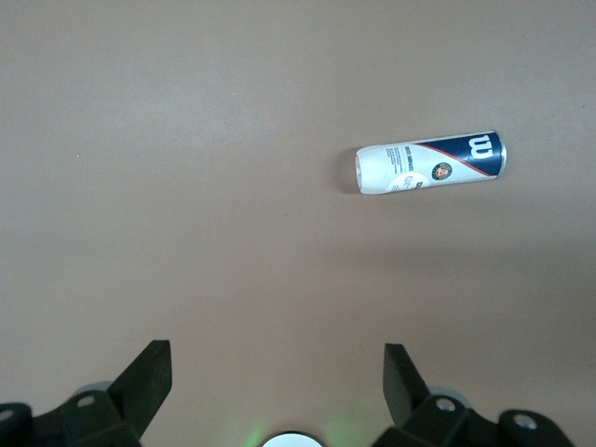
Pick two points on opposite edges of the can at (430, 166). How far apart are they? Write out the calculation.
Real size: about 7.0 cm
Endpoints: (428, 139), (433, 186)
Size in pixels = sqrt((433 - 428)^2 + (186 - 139)^2) = 47 px
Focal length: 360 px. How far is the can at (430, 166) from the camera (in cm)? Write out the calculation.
Depth = focal length * real size / size in pixels = 360 * 7.0 / 47 = 53.6 cm
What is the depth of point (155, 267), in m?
0.646
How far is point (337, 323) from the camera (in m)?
0.659
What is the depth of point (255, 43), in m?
0.564
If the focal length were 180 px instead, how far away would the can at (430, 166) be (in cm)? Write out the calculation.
Depth = focal length * real size / size in pixels = 180 * 7.0 / 47 = 26.8 cm
